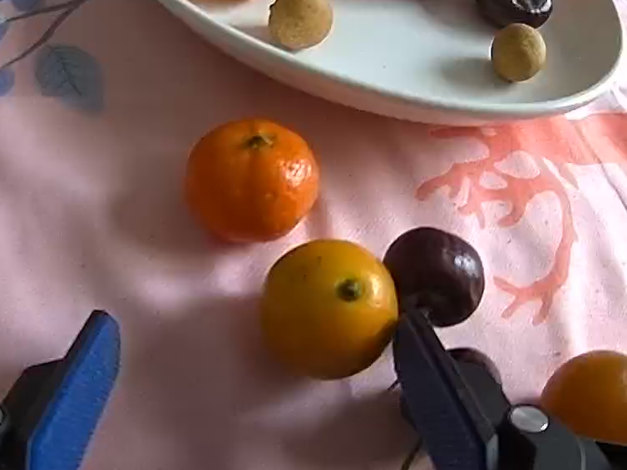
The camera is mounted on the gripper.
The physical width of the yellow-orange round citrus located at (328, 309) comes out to 33 mm.
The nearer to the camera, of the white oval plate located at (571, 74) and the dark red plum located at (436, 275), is the dark red plum.
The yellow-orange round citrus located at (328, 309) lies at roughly 112 mm from the camera.
